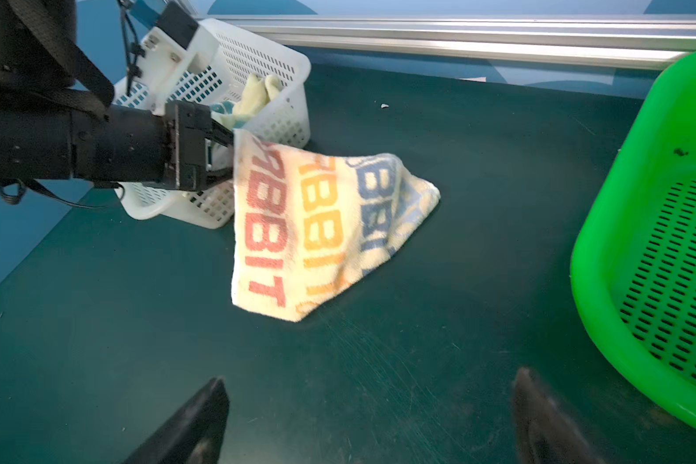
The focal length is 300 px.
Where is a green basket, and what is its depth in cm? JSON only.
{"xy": [673, 254], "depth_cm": 23.8}
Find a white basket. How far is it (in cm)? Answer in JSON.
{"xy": [245, 52], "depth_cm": 46.7}
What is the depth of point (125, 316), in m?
0.389
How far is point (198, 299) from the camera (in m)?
0.367
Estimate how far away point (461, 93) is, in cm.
40.4
